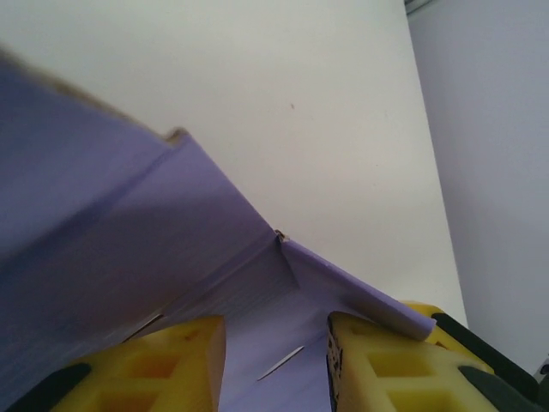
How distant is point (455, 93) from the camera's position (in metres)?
0.61

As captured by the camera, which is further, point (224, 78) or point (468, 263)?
point (468, 263)

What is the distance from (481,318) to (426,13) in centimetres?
57.5

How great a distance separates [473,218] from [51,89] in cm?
65.2

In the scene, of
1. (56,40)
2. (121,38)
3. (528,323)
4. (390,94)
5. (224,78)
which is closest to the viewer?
(56,40)

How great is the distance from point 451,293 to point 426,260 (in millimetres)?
101

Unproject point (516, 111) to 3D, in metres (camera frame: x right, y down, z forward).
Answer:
(0.401, -0.155, 0.544)

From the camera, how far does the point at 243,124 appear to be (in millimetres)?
288

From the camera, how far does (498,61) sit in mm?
555

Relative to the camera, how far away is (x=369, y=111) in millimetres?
448

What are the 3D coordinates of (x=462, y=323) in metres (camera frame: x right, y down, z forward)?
(0.326, 0.199, 0.568)

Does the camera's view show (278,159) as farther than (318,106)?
No

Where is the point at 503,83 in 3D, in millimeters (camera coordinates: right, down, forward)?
(386, -203, 552)

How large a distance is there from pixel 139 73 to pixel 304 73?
0.19m

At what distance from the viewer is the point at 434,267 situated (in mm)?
522

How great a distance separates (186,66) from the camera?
10.11 inches

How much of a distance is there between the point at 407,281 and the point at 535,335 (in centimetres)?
30.6

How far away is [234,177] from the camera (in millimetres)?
273

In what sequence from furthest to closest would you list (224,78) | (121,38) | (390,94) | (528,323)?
(528,323) → (390,94) → (224,78) → (121,38)

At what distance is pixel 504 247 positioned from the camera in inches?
22.75

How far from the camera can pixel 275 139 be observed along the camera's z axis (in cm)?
31.4

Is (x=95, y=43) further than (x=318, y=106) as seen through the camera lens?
No

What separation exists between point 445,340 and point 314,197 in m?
0.21
